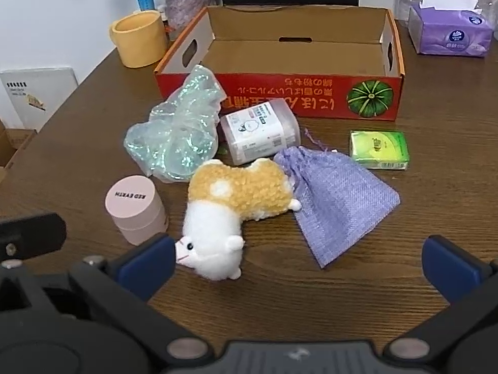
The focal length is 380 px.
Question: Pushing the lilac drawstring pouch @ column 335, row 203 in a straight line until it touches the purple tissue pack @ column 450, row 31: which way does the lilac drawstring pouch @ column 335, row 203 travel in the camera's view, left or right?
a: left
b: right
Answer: b: right

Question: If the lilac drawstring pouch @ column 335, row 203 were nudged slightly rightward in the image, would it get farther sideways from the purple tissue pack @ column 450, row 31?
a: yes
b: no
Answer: b: no

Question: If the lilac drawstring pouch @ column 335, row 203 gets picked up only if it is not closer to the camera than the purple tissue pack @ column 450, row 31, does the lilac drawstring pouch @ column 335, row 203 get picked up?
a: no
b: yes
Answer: a: no

